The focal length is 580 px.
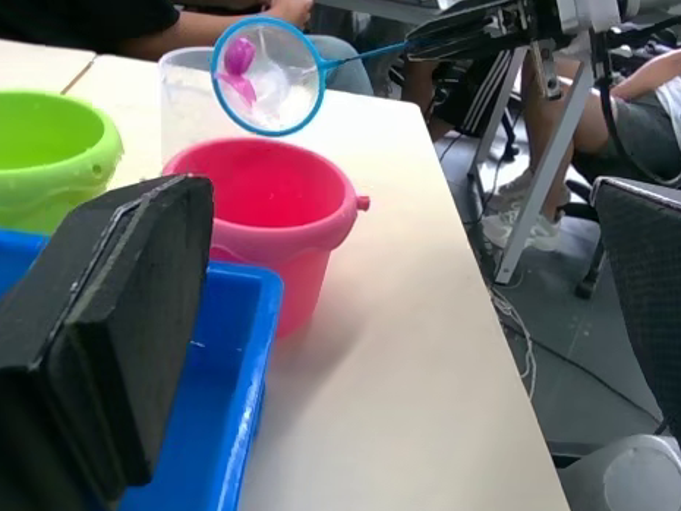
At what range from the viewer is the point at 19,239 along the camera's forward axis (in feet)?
0.888

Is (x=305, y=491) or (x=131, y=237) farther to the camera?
(x=305, y=491)

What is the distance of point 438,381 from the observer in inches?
13.62

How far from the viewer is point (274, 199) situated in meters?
0.357

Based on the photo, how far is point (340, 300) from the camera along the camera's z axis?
386 mm

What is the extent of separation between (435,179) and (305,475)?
27.3cm

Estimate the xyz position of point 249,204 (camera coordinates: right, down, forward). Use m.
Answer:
(-0.055, -0.032, 0.356)

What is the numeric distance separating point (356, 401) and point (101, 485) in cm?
26.3

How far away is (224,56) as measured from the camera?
0.346 m

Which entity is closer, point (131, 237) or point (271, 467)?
point (131, 237)

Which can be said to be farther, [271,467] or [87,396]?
[271,467]

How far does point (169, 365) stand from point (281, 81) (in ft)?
1.031

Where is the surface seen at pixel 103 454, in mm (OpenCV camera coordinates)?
(-26, 22, 67)

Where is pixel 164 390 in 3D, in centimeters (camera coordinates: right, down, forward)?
(-2.2, 1.7, 7.6)

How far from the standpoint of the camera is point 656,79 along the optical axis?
136.7 cm

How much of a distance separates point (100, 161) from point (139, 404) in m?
0.278

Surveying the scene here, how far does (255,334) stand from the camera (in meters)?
0.240

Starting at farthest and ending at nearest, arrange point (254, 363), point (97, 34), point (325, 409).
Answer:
point (97, 34) > point (325, 409) > point (254, 363)

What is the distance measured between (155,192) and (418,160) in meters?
0.441

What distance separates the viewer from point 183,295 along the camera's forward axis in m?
0.084

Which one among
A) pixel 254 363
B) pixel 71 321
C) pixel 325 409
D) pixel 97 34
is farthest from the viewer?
pixel 97 34

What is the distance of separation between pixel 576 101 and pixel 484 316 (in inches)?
37.24

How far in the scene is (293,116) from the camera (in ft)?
1.223
